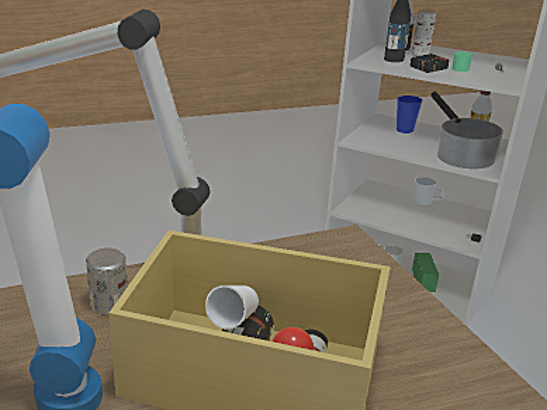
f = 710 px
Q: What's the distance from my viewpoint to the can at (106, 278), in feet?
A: 4.1 feet
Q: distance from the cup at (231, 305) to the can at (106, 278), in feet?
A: 0.8 feet
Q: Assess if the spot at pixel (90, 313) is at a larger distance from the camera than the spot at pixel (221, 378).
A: yes
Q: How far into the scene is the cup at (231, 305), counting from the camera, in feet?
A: 3.9 feet
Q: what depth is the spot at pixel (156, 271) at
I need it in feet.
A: 3.9 feet
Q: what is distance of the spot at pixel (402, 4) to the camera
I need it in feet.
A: 7.4 feet
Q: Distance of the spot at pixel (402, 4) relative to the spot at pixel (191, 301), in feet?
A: 4.3 feet
